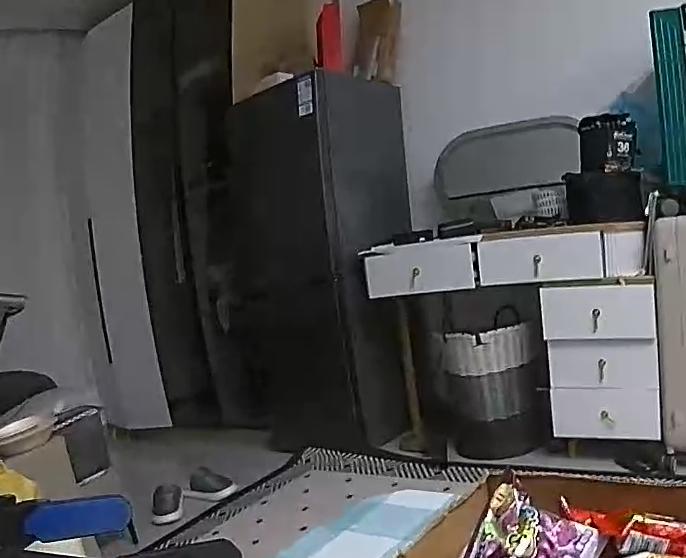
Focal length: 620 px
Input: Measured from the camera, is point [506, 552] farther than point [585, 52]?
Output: no
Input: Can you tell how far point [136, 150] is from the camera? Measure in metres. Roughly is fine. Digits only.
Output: 3.5
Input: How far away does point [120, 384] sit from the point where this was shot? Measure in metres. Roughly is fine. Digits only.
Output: 3.9
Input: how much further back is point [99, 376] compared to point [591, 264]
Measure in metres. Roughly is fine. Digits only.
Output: 2.0
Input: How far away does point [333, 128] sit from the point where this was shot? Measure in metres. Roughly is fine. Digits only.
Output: 2.6
